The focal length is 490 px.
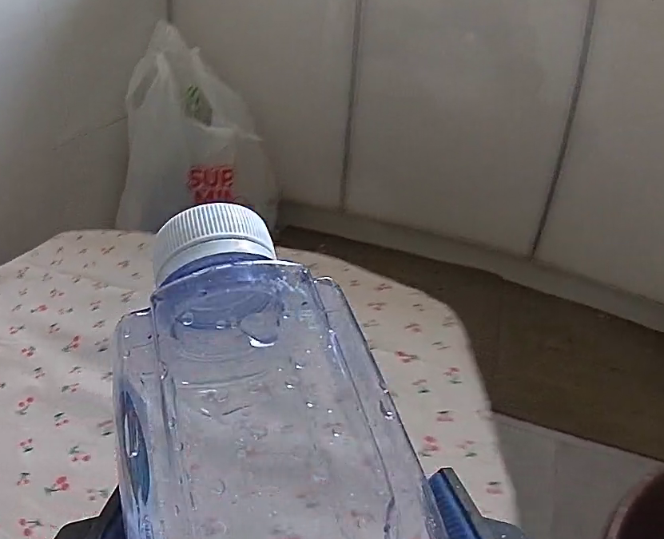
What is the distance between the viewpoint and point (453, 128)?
2.827ft

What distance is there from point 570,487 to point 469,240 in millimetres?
526

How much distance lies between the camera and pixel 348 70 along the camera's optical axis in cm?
86.5

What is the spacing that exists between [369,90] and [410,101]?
76 mm

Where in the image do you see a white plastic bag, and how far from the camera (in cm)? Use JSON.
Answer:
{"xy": [190, 154], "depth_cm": 82.6}

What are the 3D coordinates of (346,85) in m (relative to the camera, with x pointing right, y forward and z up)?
(0.031, 0.881, 0.347)

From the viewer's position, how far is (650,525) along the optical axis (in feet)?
0.95

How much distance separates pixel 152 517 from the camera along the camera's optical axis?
0.08 metres

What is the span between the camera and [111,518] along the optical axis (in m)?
0.08

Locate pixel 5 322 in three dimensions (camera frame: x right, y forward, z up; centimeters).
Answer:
(-31.1, 39.8, -3.9)

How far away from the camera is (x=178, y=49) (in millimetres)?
815

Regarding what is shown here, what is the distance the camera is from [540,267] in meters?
0.95

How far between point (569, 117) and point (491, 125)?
0.15 m

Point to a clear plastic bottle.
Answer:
[286, 513]

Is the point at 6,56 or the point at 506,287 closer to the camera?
the point at 6,56

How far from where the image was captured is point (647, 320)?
0.91m

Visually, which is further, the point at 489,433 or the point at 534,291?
the point at 534,291

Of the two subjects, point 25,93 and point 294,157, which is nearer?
point 25,93

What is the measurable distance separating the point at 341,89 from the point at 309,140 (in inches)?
4.99
